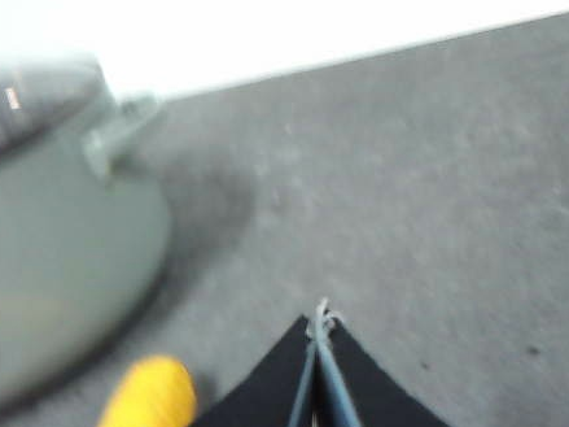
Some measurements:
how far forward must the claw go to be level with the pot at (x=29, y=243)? 16.0 cm.
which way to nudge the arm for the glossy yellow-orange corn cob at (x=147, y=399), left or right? Left, that's it.
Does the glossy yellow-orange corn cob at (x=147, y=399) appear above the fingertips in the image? No.
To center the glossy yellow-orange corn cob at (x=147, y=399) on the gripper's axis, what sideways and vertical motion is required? Shift 8.1 cm to the left and 10.6 cm down.
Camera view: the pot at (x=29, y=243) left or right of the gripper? My answer: left.
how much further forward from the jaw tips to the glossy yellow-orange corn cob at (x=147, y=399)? Roughly 10.8 cm ahead of the tips.
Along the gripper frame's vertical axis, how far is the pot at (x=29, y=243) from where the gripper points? The up/down move of the end effector in its own frame that lines it up with the pot at (x=29, y=243) is 5.0 cm down.
